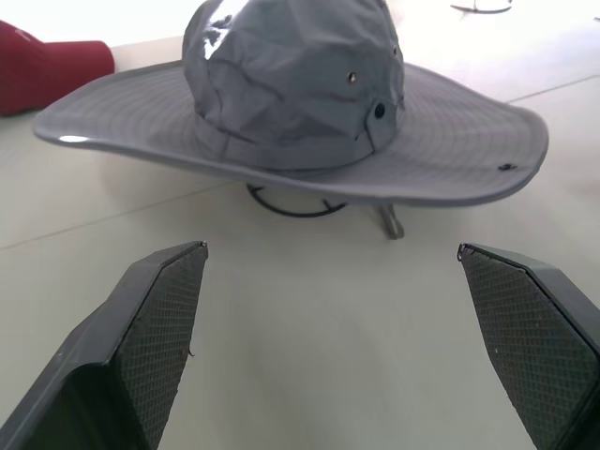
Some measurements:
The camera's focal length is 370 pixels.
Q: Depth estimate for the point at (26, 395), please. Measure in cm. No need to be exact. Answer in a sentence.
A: The distance between the lens and the point at (26, 395) is 5 cm.
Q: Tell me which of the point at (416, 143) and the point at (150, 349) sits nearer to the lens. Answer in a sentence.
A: Out of the point at (416, 143) and the point at (150, 349), closest to the camera is the point at (150, 349).
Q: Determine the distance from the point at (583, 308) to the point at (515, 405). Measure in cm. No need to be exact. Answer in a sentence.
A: The distance from the point at (583, 308) to the point at (515, 405) is 3 cm.
